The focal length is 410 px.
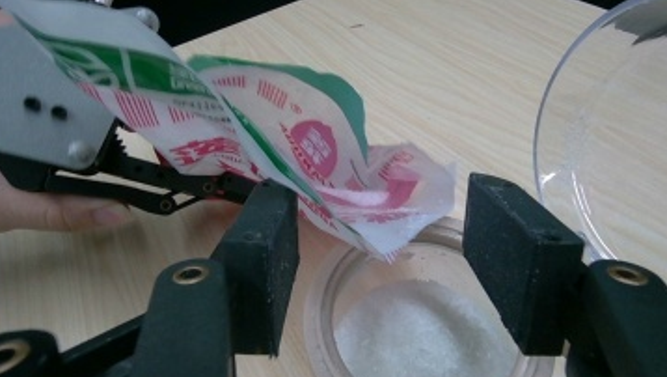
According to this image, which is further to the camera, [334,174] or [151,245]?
[151,245]

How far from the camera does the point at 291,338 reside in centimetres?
22.6

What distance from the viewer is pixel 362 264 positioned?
155mm

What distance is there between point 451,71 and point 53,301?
14.06 inches

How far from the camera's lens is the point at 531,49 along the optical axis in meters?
0.38

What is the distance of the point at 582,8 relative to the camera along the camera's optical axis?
42.6 cm

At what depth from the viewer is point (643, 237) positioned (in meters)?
0.24

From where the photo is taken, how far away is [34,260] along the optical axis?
282 mm

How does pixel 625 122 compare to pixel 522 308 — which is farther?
pixel 625 122

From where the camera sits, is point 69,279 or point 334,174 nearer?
point 334,174

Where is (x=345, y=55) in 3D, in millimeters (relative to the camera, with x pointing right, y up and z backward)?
(13, 137, -414)

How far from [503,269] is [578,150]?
6.9 cm

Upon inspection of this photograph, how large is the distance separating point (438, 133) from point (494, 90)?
7.7 cm

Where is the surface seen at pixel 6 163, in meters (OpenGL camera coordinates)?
(-0.137, 0.011, -0.173)

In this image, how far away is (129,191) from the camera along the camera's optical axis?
189 mm

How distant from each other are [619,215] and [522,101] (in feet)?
0.41

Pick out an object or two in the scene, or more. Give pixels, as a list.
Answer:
- clear jar (423,338)

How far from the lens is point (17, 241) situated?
0.30m
